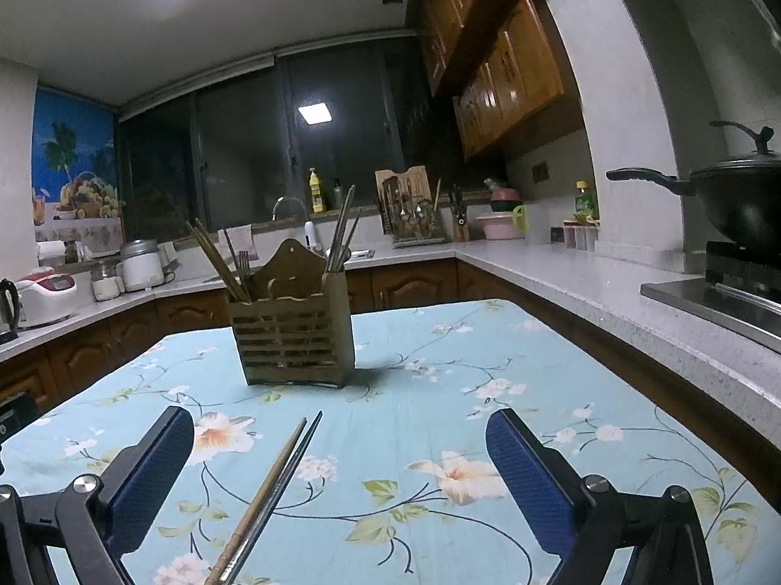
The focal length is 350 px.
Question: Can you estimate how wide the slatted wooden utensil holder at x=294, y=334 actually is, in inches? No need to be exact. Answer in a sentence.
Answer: To fit around the slatted wooden utensil holder at x=294, y=334, the fingers should spread 6 inches.

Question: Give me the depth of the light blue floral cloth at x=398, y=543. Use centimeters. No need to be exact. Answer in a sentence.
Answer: In camera coordinates, the light blue floral cloth at x=398, y=543 has a depth of 18 centimeters.

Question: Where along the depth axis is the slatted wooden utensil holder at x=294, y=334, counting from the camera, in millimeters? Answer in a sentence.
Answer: The estimated depth of the slatted wooden utensil holder at x=294, y=334 from the camera is 430 millimeters.

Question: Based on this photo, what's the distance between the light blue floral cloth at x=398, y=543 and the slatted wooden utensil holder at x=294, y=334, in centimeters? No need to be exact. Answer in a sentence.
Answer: The real-world distance between the light blue floral cloth at x=398, y=543 and the slatted wooden utensil holder at x=294, y=334 is approximately 29 centimeters.

